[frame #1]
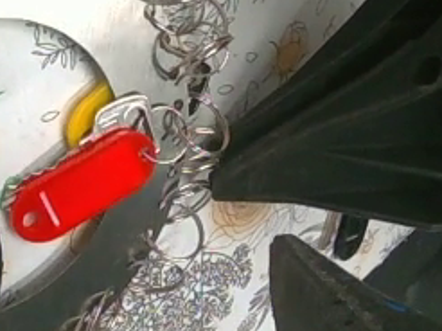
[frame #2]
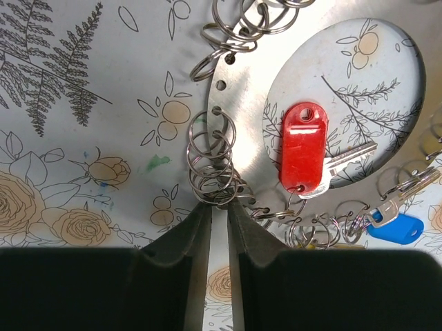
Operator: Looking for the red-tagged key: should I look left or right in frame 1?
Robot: left
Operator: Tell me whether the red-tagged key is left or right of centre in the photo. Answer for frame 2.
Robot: right
